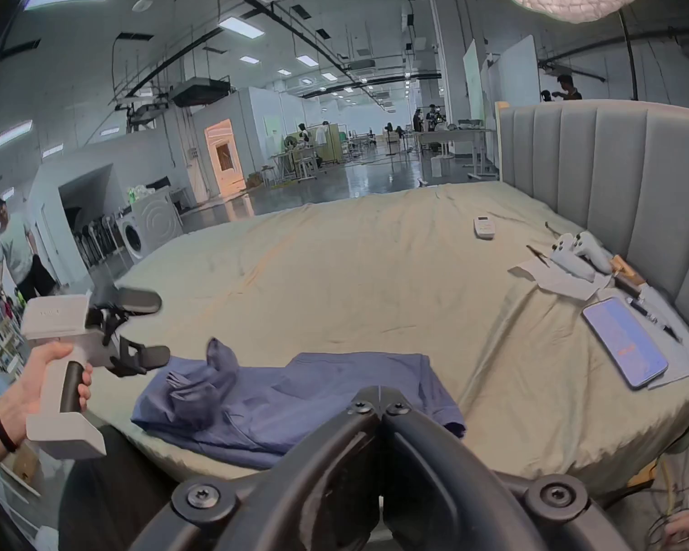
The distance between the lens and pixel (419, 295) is 43.7 cm.
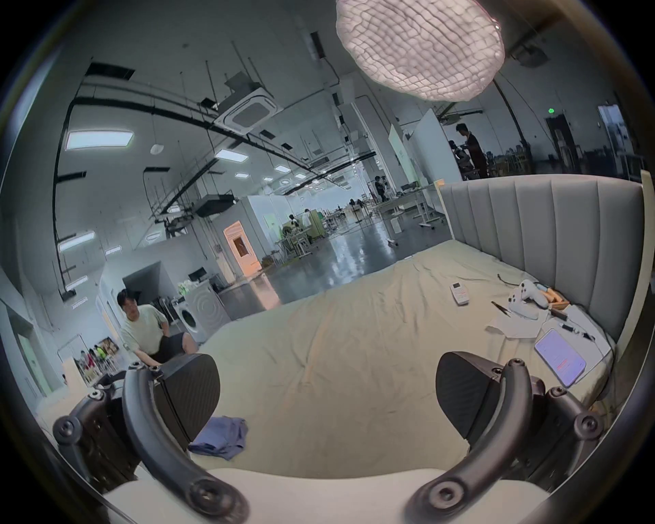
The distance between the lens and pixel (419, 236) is 305.6 cm.
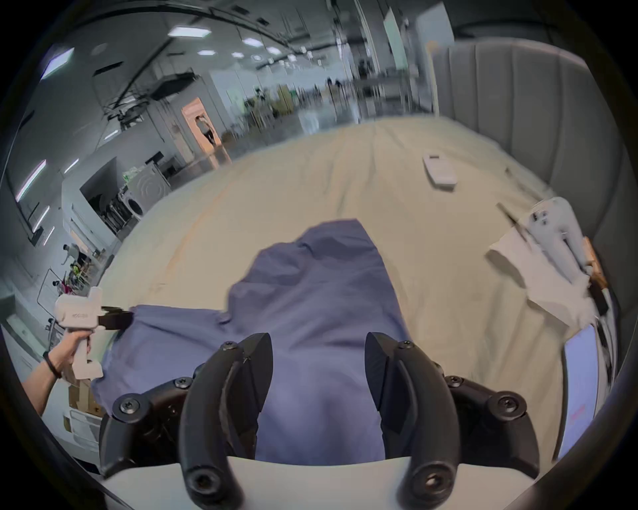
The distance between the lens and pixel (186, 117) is 445.1 cm.
